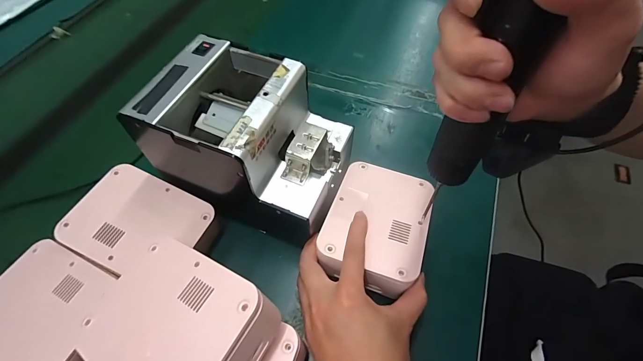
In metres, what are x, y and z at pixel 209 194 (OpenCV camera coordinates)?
(-0.119, 0.015, 0.340)

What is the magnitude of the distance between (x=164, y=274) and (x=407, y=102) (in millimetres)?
392

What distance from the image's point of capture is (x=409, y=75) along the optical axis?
0.511 m

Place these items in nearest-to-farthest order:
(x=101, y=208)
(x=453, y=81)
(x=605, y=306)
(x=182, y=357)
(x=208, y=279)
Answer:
(x=453, y=81)
(x=182, y=357)
(x=208, y=279)
(x=101, y=208)
(x=605, y=306)

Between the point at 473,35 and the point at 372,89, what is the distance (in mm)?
344

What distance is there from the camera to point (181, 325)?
218 mm

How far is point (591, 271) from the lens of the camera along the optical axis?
1.165m

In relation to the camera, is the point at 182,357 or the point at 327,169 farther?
the point at 327,169

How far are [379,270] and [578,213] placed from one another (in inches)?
50.69

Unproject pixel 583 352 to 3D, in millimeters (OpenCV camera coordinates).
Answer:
(276, 181, 336)

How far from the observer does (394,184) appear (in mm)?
350

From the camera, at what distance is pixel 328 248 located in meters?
0.299

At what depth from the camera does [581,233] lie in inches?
47.09

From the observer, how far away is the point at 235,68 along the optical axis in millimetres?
341

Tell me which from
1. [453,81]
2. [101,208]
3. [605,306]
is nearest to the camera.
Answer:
[453,81]

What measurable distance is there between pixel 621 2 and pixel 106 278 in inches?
14.90

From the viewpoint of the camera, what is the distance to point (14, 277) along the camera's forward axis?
0.301 metres

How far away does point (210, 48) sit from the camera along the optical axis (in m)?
0.316

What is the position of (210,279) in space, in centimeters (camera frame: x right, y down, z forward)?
(-8.1, 7.3, 23.3)

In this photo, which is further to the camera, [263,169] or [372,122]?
[372,122]

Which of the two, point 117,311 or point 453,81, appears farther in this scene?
point 117,311

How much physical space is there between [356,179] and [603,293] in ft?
1.134

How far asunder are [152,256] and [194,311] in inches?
2.99
